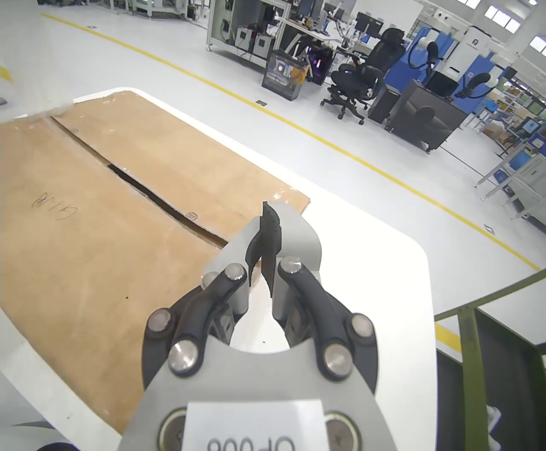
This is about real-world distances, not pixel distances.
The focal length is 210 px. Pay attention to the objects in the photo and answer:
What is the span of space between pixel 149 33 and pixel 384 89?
10.967 ft

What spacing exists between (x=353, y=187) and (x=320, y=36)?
1997 mm

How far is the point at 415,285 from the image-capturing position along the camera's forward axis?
1.390 feet

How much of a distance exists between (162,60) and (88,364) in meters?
3.026

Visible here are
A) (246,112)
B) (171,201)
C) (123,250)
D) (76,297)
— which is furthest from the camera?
(246,112)

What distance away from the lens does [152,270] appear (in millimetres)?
146

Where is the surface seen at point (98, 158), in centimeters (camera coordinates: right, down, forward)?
(-17.0, -6.1, 20.2)

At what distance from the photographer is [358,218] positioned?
50.4 centimetres

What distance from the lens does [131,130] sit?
24.0 centimetres

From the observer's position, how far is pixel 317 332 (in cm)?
6.4

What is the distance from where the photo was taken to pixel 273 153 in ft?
5.564

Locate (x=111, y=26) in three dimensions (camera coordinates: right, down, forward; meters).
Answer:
(-2.105, -2.629, 2.543)

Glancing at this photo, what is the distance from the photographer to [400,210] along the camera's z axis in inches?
68.00

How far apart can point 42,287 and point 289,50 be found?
10.516ft

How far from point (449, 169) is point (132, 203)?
3591 mm

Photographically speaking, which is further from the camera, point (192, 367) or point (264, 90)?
point (264, 90)

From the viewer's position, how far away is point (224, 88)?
2.205m

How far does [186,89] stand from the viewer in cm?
196.3

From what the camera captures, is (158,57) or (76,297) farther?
(158,57)

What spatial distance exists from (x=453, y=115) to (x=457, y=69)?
54.2cm

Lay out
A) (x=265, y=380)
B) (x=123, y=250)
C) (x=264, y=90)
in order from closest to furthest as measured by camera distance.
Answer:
1. (x=265, y=380)
2. (x=123, y=250)
3. (x=264, y=90)

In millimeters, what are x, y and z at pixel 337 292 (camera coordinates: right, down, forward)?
(129, 133, 366)

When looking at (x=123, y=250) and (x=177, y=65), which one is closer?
(x=123, y=250)
